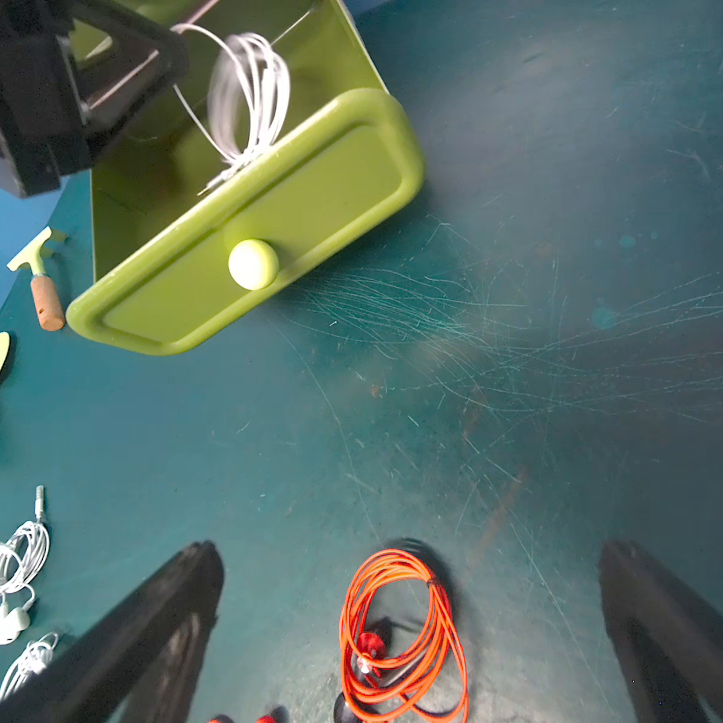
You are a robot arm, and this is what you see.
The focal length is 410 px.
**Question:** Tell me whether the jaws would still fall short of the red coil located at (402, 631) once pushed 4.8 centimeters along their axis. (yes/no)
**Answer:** Yes.

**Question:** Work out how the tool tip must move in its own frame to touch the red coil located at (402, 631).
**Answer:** Right by 0.1 centimeters / down by 12.9 centimeters / forward by 6.2 centimeters.

